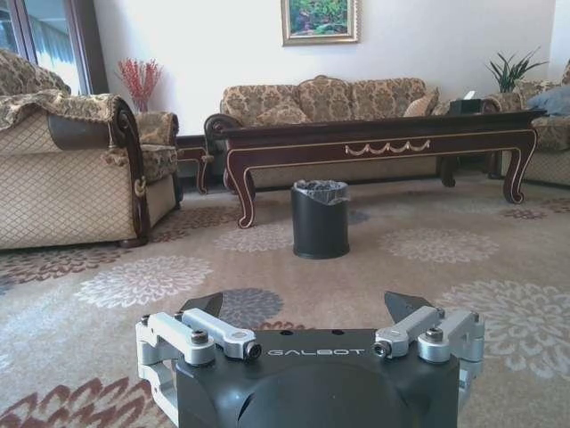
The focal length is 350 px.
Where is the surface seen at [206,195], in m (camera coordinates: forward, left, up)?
(2.979, 0.684, 0.201)

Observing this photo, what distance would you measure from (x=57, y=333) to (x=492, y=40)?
15.127 ft

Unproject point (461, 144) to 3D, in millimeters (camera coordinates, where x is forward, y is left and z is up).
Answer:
(1867, -933, 398)

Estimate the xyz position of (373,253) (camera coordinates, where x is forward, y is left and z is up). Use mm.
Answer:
(1339, -330, -130)

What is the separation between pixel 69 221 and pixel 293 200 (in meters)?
1.016

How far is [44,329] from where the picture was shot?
92.8 cm

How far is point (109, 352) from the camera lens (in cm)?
80.6

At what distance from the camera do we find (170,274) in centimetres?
126.7

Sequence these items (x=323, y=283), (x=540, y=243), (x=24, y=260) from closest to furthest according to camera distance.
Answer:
(x=323, y=283) → (x=540, y=243) → (x=24, y=260)

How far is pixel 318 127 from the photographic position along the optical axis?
172.8 centimetres

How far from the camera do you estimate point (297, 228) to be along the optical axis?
135.9 centimetres

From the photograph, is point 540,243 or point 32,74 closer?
point 540,243

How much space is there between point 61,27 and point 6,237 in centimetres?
244.6

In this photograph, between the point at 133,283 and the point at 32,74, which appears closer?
the point at 133,283

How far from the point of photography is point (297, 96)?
345.8 centimetres

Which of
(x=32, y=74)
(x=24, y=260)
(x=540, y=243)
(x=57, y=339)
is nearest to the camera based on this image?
(x=57, y=339)

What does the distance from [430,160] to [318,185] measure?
78.76 inches

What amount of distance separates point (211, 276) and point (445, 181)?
2118 millimetres

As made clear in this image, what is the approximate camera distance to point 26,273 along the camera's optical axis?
136.7 centimetres

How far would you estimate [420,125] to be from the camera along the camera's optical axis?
1.809 m

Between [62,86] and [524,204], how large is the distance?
9.188 ft

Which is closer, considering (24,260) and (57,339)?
(57,339)

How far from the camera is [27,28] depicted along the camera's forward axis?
117.49 inches
